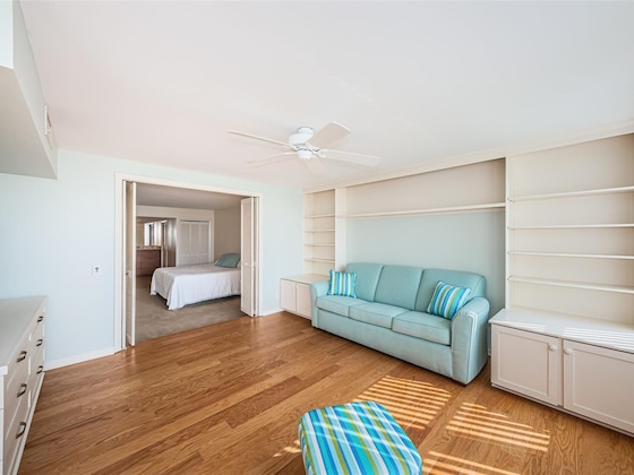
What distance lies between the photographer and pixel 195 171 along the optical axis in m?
3.84

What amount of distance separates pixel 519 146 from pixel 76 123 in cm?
405

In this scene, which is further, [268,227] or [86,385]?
[268,227]

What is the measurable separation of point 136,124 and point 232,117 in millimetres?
892

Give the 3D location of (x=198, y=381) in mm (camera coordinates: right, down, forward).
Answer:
(-1126, 1377, 2564)

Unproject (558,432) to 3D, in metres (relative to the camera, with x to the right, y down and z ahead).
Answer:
(1.73, 1.39, 1.87)

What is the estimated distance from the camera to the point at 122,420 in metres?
2.04

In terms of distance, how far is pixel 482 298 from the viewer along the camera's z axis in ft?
9.77

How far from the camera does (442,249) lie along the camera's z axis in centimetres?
347

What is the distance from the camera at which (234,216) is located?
26.3 ft

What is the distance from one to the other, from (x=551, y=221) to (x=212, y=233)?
28.5ft

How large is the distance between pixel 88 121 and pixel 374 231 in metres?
3.57

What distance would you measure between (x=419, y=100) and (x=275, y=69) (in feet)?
3.25

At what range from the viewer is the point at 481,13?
1.11 metres

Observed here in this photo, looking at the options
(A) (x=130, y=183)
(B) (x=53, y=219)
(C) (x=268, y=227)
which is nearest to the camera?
(B) (x=53, y=219)

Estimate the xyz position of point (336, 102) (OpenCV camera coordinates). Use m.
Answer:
(0.14, -0.94, 1.85)

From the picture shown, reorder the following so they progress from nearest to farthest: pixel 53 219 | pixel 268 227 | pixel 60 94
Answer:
pixel 60 94 → pixel 53 219 → pixel 268 227

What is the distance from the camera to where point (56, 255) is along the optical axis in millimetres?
2852

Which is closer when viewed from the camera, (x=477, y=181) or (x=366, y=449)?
(x=366, y=449)

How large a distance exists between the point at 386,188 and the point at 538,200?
190 cm

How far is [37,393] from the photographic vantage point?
7.53 feet

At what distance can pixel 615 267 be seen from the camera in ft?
7.54

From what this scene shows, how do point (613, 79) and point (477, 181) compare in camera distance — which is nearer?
point (613, 79)
